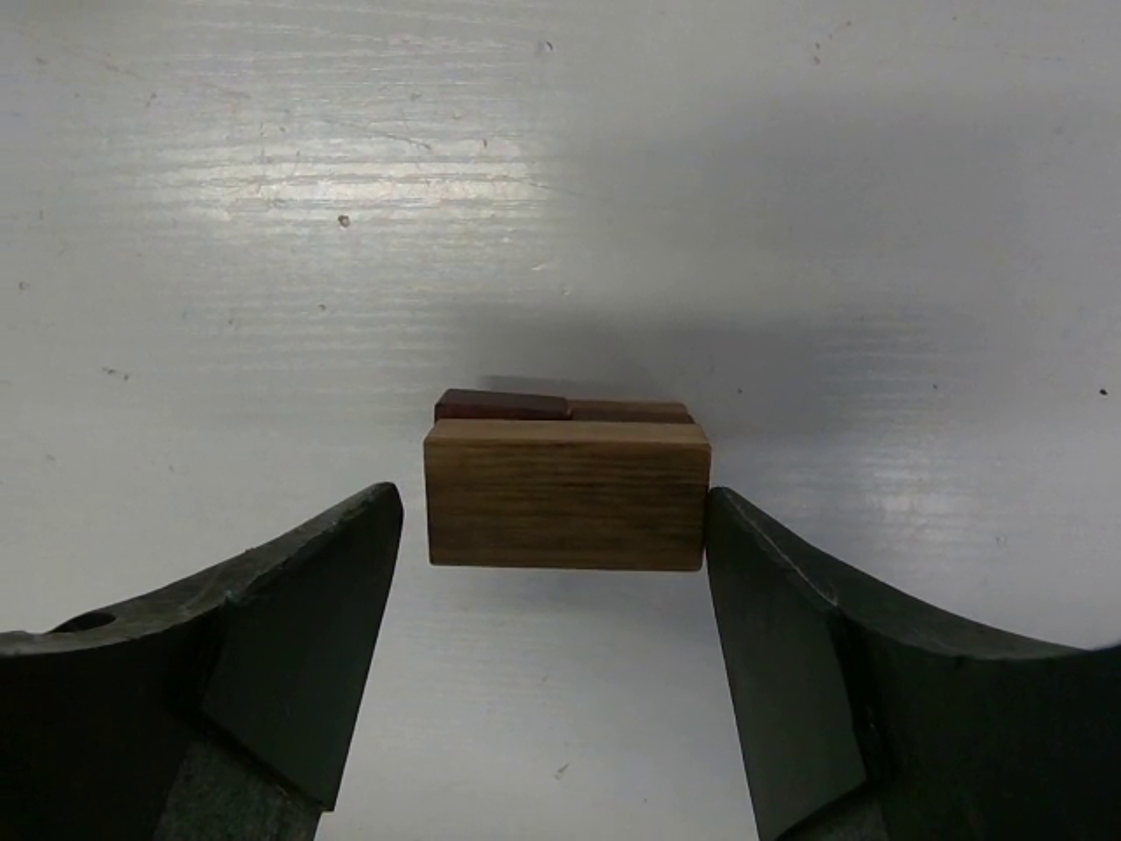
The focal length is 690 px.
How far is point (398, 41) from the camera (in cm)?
16.0
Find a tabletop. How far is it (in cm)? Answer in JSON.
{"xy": [263, 211], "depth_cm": 17.2}
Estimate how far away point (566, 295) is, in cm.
17.6
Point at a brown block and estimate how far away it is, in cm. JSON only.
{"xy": [566, 494], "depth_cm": 14.4}
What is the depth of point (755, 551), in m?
0.107
